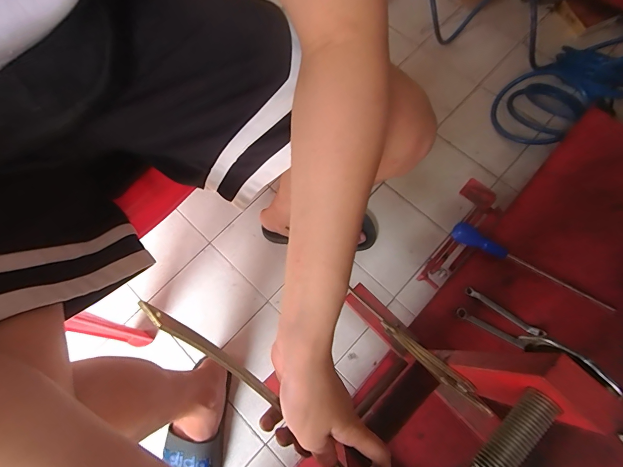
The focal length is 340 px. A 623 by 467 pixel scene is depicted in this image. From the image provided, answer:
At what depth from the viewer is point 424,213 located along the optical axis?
0.796m

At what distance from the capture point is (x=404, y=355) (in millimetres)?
515

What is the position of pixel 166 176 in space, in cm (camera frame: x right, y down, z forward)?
(-18.4, -7.3, 43.1)

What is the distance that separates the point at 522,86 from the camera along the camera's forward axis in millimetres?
873

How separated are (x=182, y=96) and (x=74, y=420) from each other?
0.305 metres

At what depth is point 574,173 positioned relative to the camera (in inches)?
25.09

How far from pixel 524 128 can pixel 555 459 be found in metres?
0.678

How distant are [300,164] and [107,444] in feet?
0.788

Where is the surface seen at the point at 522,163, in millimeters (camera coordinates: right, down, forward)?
(503, -168, 809)

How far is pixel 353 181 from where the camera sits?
25.7 centimetres

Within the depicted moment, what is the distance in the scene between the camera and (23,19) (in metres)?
0.175

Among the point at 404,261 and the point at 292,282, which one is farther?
the point at 404,261

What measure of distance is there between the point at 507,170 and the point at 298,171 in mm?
730

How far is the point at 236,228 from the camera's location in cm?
81.4

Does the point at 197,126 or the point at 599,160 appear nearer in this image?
the point at 197,126

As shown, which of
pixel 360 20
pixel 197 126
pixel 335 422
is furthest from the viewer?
pixel 197 126

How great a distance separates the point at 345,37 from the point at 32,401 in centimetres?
31.5

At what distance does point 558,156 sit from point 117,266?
2.529 ft

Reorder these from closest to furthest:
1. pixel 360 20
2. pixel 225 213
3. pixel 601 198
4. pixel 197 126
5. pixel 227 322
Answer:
pixel 360 20 → pixel 197 126 → pixel 601 198 → pixel 227 322 → pixel 225 213

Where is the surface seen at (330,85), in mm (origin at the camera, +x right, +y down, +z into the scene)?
(14, -107, 246)

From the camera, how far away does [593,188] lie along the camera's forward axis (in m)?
0.612

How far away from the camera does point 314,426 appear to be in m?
0.254

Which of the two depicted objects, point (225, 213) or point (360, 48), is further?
point (225, 213)
